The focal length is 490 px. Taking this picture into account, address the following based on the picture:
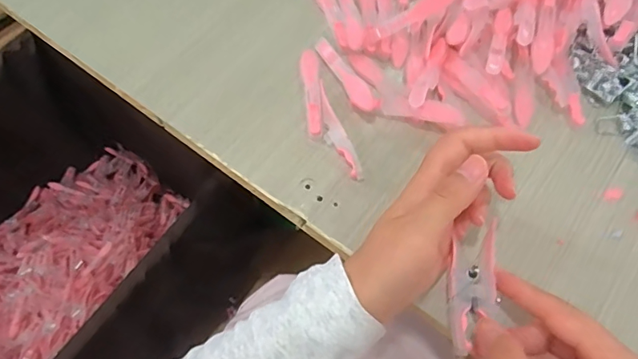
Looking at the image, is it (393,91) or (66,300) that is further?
(66,300)

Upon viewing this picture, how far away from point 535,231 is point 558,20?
165mm

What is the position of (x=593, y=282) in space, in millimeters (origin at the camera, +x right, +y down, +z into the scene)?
(169, 63, 299)

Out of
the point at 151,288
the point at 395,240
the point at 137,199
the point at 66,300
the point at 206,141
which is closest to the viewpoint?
the point at 395,240

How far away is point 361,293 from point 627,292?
17.7cm

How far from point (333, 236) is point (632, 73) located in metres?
0.247

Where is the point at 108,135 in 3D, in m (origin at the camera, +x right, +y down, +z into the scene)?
(-0.459, -0.097, 1.062)

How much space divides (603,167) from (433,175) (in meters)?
0.159

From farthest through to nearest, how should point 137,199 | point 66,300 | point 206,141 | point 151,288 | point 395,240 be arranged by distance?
point 137,199
point 66,300
point 151,288
point 206,141
point 395,240

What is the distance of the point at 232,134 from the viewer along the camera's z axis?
343mm

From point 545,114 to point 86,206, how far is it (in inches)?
34.87

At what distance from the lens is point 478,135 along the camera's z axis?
0.844 feet

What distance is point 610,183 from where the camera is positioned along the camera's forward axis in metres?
0.328

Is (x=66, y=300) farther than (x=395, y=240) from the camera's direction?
Yes

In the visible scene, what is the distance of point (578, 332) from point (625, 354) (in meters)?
0.020

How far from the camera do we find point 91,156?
41.65 inches

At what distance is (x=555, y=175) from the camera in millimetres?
330

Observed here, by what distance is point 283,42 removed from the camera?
0.379 meters

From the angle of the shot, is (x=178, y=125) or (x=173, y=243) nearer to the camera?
(x=178, y=125)

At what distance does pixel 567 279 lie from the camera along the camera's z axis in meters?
0.300

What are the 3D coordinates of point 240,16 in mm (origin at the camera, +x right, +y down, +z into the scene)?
(-63, -130, 388)

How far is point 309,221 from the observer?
314mm

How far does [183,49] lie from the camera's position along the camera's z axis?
1.218 feet
